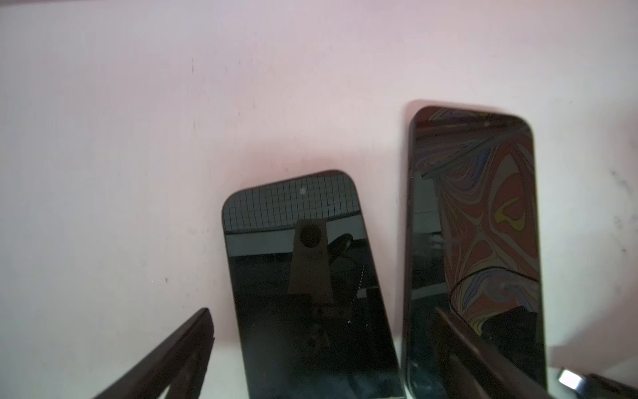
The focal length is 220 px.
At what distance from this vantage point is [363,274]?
115mm

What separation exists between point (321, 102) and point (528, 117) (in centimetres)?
13.5

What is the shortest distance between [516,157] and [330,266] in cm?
12.4

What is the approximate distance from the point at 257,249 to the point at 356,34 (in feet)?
0.468

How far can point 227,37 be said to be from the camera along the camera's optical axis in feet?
0.467

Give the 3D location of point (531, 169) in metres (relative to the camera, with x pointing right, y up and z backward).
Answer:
(0.123, 0.015, -0.129)

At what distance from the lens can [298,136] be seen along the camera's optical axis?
13.3 centimetres

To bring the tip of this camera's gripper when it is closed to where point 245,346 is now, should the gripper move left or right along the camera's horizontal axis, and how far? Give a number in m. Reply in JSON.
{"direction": "left", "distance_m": 0.036}

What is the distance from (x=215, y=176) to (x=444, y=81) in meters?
0.154

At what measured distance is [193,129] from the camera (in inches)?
5.13

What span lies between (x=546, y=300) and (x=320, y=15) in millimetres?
212

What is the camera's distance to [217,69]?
13.8cm

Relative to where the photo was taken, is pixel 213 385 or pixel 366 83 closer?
pixel 213 385

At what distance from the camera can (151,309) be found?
0.113m

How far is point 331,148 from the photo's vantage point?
0.133m

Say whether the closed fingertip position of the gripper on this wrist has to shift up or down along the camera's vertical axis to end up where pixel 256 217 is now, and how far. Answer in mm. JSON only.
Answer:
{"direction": "up", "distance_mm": 40}

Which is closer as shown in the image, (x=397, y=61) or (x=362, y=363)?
(x=362, y=363)

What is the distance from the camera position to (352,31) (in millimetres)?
148

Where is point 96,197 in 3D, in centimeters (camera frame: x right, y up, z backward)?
(-12.1, -0.1, -12.1)

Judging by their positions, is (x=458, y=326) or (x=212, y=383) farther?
(x=212, y=383)

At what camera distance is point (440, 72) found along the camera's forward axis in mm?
147

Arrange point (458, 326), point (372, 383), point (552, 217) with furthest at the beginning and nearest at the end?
point (552, 217)
point (372, 383)
point (458, 326)

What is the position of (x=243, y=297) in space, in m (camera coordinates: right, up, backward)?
(-0.038, -0.047, -0.110)

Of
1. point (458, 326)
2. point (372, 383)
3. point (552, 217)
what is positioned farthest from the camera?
point (552, 217)

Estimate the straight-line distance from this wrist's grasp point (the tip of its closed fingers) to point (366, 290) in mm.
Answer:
30

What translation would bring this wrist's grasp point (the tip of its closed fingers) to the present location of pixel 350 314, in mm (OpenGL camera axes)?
(15, -5, -16)

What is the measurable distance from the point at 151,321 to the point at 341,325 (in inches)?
3.76
